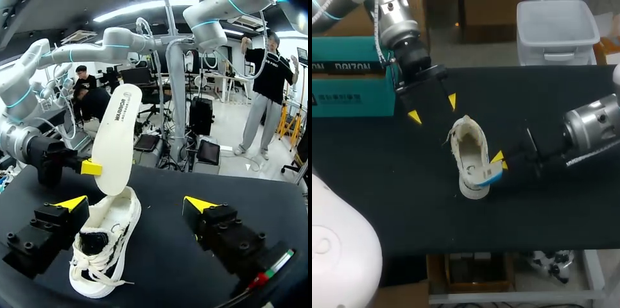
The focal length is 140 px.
point x=225, y=210 distance to camera ... 7 centimeters
the white insole located at x=115, y=141 range from camera ... 26 centimeters
extra depth of point x=224, y=104 over point x=251, y=155 ... 165 centimeters
point x=43, y=95 to point x=52, y=227 depth separation ... 89 centimeters
point x=229, y=162 camera distance ... 150 centimeters
